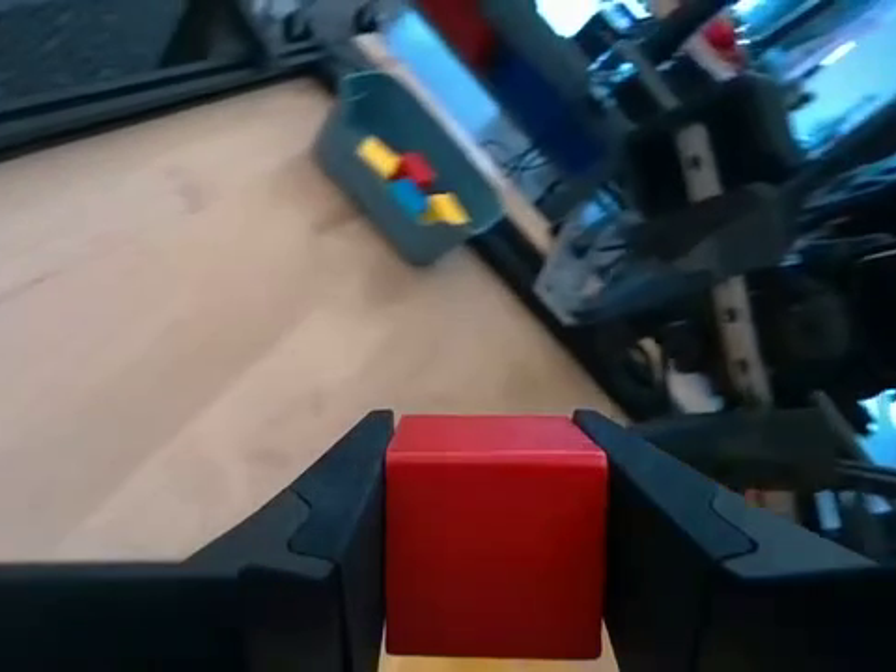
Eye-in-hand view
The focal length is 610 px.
How far apart are the fingertips and the red cube seen at (495, 534)? In cm, please.

2.9

